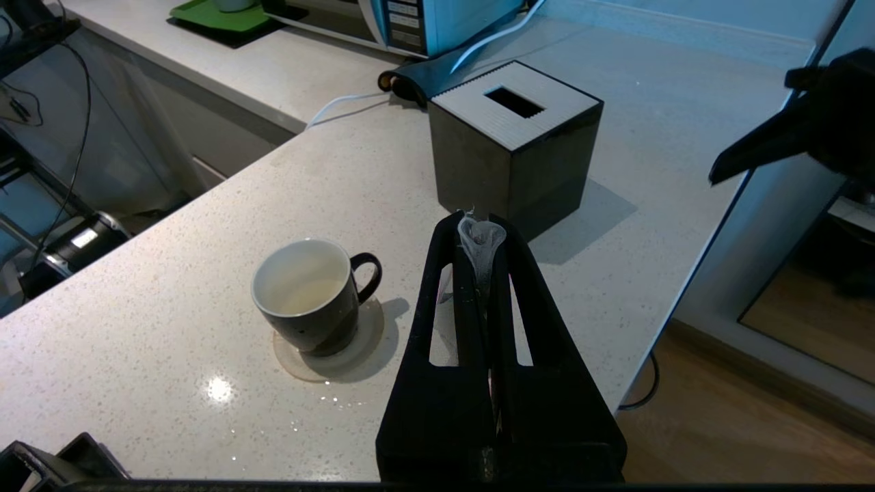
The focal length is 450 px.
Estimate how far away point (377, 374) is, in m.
0.44
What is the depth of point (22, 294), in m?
1.28
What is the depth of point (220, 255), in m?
0.54
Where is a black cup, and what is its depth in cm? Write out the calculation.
Pixel: (308, 299)
Edges: (259, 266), (358, 313)
Size in pixels = √((358 - 259)² + (313 - 266)²) = 110 px
True size ≈ 10.0 cm
Depth = focal length · true size / size in pixels = 450 · 10.0 / 110 = 40.9 cm
